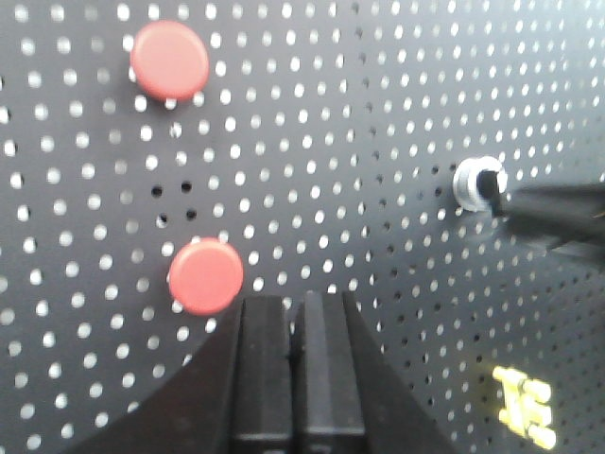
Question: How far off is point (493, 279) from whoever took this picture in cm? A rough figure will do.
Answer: 36

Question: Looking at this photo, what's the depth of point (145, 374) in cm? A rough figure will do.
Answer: 25

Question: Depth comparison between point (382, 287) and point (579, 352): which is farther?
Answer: point (579, 352)

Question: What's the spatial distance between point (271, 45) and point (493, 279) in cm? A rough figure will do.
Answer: 24

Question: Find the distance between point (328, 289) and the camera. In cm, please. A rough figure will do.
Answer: 29

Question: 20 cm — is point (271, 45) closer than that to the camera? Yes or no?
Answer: No

